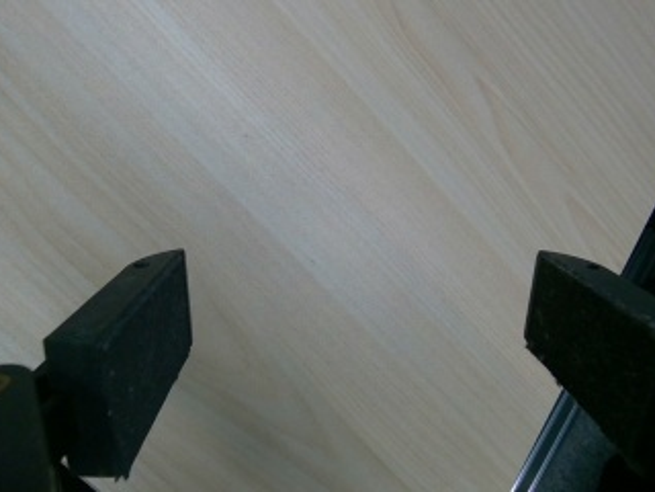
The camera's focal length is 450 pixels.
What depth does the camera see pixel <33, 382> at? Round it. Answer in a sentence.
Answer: The depth is 0.06 m.
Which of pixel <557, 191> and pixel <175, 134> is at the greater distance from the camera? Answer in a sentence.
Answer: Pixel <557, 191> is further away.
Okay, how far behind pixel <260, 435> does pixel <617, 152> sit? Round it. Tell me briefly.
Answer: Something like 0.10 m.
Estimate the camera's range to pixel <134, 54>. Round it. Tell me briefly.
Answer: About 0.17 m from the camera.
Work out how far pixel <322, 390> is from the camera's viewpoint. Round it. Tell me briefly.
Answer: About 0.18 m from the camera.
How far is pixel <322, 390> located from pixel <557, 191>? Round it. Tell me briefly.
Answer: Straight line: 0.17 m.
